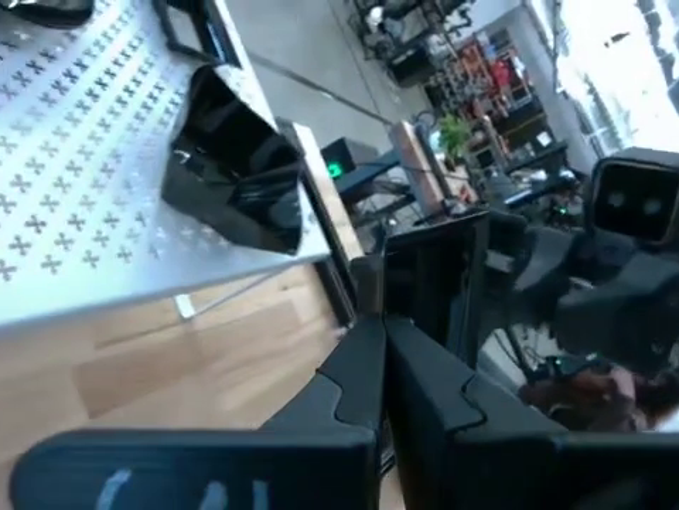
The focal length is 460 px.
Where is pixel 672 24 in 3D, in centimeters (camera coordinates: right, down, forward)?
(287.5, -198.4, 388.7)

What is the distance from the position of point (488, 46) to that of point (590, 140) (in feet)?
4.580

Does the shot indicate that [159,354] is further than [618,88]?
No

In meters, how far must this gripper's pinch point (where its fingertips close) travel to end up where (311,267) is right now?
0.542

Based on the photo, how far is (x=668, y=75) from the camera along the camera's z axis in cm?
397.6

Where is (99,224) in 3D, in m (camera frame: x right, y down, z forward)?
(-0.099, -0.013, 0.190)

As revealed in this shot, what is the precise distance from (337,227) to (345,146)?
1.515 metres

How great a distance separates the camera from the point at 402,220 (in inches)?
110.02

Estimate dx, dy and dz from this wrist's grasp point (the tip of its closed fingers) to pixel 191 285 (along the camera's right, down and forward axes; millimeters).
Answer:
(-83, -5, 113)

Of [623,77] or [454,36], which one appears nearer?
[623,77]

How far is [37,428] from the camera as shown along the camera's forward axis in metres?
0.278

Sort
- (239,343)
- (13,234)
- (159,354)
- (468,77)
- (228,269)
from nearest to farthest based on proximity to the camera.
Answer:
(13,234)
(228,269)
(159,354)
(239,343)
(468,77)

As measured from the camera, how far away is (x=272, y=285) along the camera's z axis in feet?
1.806

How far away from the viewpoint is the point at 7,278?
15.1cm

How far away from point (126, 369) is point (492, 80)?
5022mm

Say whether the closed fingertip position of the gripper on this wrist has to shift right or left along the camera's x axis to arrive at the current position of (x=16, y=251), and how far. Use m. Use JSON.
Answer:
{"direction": "left", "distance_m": 0.122}

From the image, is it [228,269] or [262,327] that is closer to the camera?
[228,269]

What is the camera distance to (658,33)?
3961 mm

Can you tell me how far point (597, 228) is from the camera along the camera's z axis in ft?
0.905

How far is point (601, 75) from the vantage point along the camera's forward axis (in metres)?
4.246

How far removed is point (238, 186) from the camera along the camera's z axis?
279mm

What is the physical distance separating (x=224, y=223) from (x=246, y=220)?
0.055ft

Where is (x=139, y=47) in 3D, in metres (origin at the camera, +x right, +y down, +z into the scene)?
(-0.113, -0.117, 0.259)

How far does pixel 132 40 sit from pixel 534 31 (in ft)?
16.674

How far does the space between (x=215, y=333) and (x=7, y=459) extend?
19.6cm

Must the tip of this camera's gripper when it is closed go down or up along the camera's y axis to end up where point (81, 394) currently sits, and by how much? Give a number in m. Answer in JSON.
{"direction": "down", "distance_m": 0.074}

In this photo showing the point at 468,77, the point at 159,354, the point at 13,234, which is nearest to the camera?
the point at 13,234
